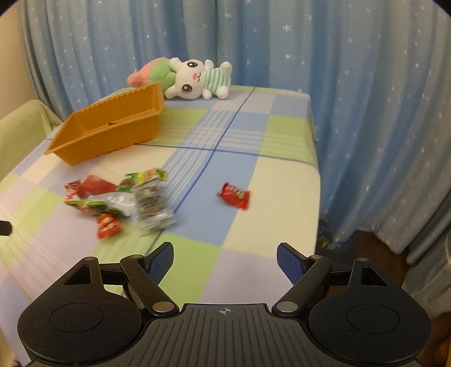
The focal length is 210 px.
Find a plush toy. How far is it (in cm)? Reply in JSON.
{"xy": [196, 79], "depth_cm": 51.2}
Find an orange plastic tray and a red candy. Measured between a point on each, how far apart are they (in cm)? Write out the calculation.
Orange plastic tray: at (74, 143), depth ~ 31.5 cm
Red candy: at (230, 194), depth ~ 25.9 cm
Gap across the image ~ 30.7 cm
Depth gap = 31.5 - 25.9 = 5.6 cm
Total distance = sqrt(gap across the image**2 + depth gap**2) = sqrt(30.7**2 + 5.6**2) = 31.2 cm
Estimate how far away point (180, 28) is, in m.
0.659
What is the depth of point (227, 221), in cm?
24.9
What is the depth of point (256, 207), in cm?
26.1
